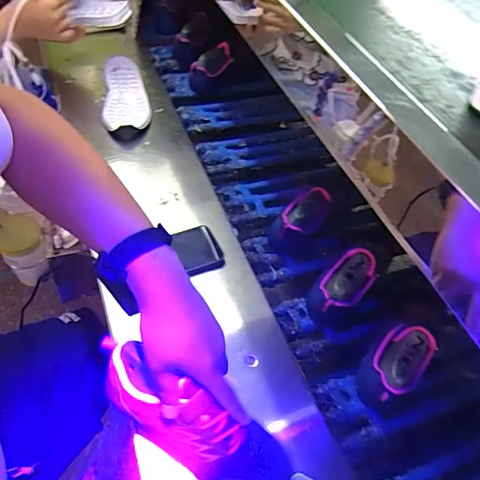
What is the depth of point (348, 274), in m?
0.604
